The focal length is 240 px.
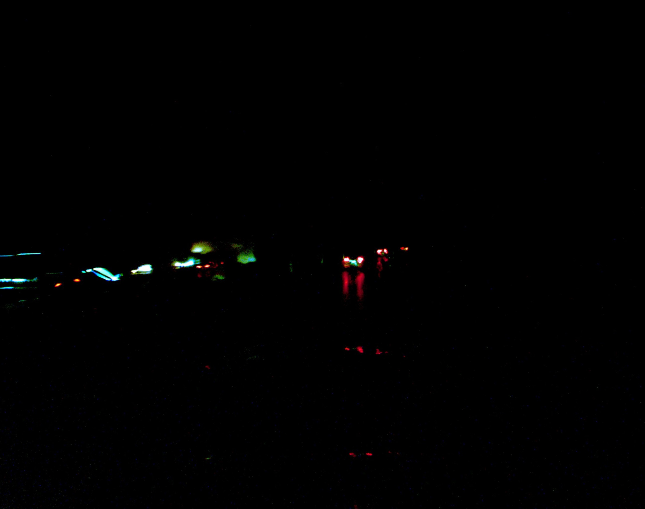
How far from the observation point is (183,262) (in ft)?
32.6

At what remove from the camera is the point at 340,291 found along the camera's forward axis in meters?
9.71

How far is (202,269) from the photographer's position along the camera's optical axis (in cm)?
3784

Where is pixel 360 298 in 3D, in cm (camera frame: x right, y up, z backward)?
(114, -153, -820)

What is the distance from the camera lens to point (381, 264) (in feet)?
144

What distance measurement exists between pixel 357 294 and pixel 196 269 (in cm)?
3592

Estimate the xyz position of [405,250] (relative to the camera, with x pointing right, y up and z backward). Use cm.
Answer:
(1956, 65, -5987)

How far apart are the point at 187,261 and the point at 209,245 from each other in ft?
3.46

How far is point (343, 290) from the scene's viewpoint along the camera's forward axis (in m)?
9.73

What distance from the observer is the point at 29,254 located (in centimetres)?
2602

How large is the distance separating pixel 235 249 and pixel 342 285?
5.08 m

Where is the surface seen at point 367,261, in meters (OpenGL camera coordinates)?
(3.26, -0.69, -19.48)

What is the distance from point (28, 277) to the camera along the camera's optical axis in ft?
83.7

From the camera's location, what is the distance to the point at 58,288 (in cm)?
1410

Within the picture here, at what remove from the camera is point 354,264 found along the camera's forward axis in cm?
1946
